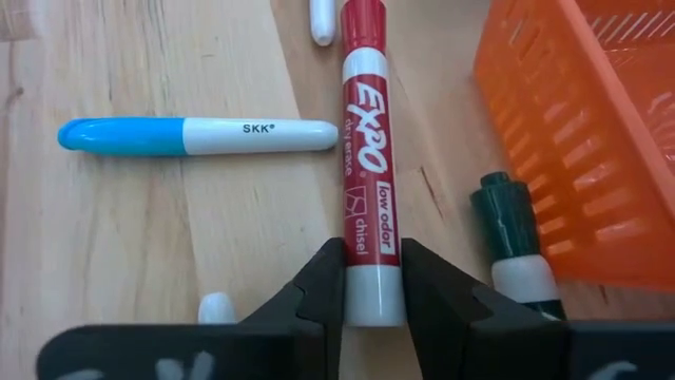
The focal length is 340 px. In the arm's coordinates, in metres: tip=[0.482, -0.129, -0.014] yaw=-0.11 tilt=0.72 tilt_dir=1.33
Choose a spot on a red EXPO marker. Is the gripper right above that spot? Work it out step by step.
Red EXPO marker: pixel (363, 158)
Spot straight below the gripper: (371, 249)
Error right in the picture ≈ -0.005 m
Error up in the picture ≈ 0.025 m
Picture right, in the arm's axes = (cos(yaw), sin(yaw)) = (cos(-0.11), sin(-0.11)) = (0.994, -0.110)
Picture up, in the arm's axes = (-sin(yaw), cos(yaw)) = (0.110, 0.994)
Move = error right * picture right + error up * picture up = -0.005 * (0.994, -0.110) + 0.025 * (0.110, 0.994) = (-0.002, 0.025) m
New position = tip + move = (0.482, -0.129) + (-0.002, 0.025) = (0.480, -0.104) m
Length of the move = sqrt((-0.002)^2 + 0.025^2) = 0.025 m
Lined up (within 0.02 m)? 0.025 >= 0.02, so no
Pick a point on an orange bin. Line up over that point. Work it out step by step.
Orange bin: pixel (591, 137)
Spot straight below the gripper: (371, 249)
Error right in the picture ≈ 0.044 m
Error up in the picture ≈ 0.019 m
Picture right, in the arm's axes = (cos(yaw), sin(yaw)) = (cos(-0.11), sin(-0.11)) = (0.994, -0.110)
Picture up, in the arm's axes = (-sin(yaw), cos(yaw)) = (0.110, 0.994)
Move = error right * picture right + error up * picture up = 0.044 * (0.994, -0.110) + 0.019 * (0.110, 0.994) = (0.046, 0.014) m
New position = tip + move = (0.482, -0.129) + (0.046, 0.014) = (0.528, -0.115) m
Length of the move = sqrt(0.046^2 + 0.014^2) = 0.048 m
Lined up already (within 0.02 m)? 0.048 >= 0.02, so no
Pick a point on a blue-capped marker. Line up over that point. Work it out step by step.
Blue-capped marker: pixel (195, 134)
Spot straight below the gripper: (371, 249)
Error right in the picture ≈ -0.057 m
Error up in the picture ≈ 0.034 m
Picture right, in the arm's axes = (cos(yaw), sin(yaw)) = (cos(-0.11), sin(-0.11)) = (0.994, -0.110)
Picture up, in the arm's axes = (-sin(yaw), cos(yaw)) = (0.110, 0.994)
Move = error right * picture right + error up * picture up = -0.057 * (0.994, -0.110) + 0.034 * (0.110, 0.994) = (-0.053, 0.040) m
New position = tip + move = (0.482, -0.129) + (-0.053, 0.040) = (0.429, -0.089) m
Length of the move = sqrt((-0.053)^2 + 0.040^2) = 0.066 m
Lined up already (within 0.02 m)? 0.066 >= 0.02, so no
